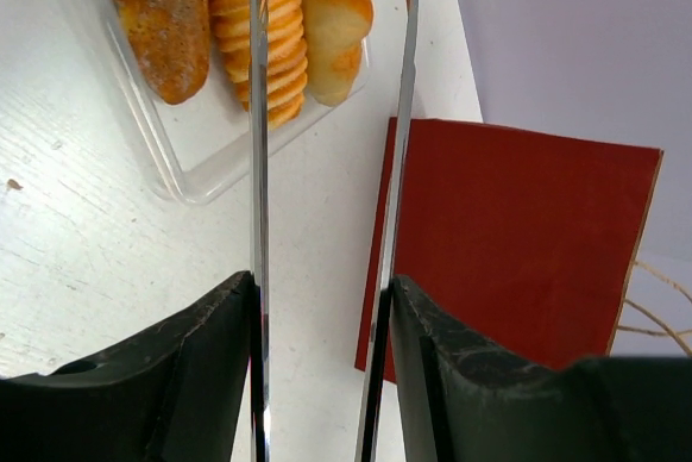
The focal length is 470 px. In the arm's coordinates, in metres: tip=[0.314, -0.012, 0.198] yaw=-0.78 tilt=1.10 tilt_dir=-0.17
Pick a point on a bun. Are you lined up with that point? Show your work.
Bun: at (230, 14)
Where the gripper would land, going straight down: (33, 199)
Offset right in the picture ≈ 0.116 m
Offset up in the picture ≈ 0.093 m
Picture right, in the arm's axes = (cos(yaw), sin(yaw)) = (cos(-0.78), sin(-0.78)) = (0.711, -0.703)
Picture up, in the arm's axes = (-sin(yaw), cos(yaw)) = (0.703, 0.711)
Move = offset right · picture right + offset up · picture up = 0.116 · (0.711, -0.703) + 0.093 · (0.703, 0.711) = (0.148, -0.015) m
New position = tip + move = (0.314, -0.012) + (0.148, -0.015) = (0.462, -0.027) m
Distance to move = √(0.148² + (-0.015)²) = 0.149 m
Lined up (within 0.02 m)? 0.149 ≥ 0.02, so no
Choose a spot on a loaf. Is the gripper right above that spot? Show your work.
Loaf: at (338, 8)
Where the gripper would land, going straight down: (33, 199)
Offset right in the picture ≈ 0.184 m
Offset up in the picture ≈ 0.100 m
Picture right, in the arm's axes = (cos(yaw), sin(yaw)) = (cos(-0.78), sin(-0.78)) = (0.711, -0.703)
Picture up, in the arm's axes = (-sin(yaw), cos(yaw)) = (0.703, 0.711)
Move = offset right · picture right + offset up · picture up = 0.184 · (0.711, -0.703) + 0.100 · (0.703, 0.711) = (0.201, -0.058) m
New position = tip + move = (0.314, -0.012) + (0.201, -0.058) = (0.515, -0.070) m
Distance to move = √(0.201² + (-0.058)²) = 0.209 m
Lined up (within 0.02 m)? 0.209 ≥ 0.02, so no
